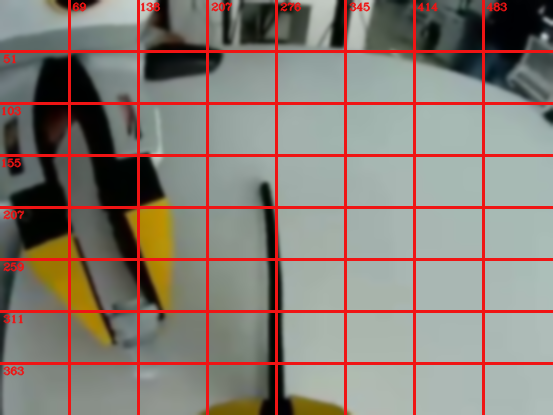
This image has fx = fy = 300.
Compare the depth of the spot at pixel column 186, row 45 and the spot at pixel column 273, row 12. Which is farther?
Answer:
The spot at pixel column 273, row 12.
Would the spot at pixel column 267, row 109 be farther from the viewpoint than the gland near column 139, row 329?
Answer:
Yes.
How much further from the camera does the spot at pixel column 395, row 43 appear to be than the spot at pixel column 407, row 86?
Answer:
2795mm.
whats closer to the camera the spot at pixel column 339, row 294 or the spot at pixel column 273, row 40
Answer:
The spot at pixel column 339, row 294.
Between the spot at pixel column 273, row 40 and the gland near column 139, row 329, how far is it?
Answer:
2427mm.
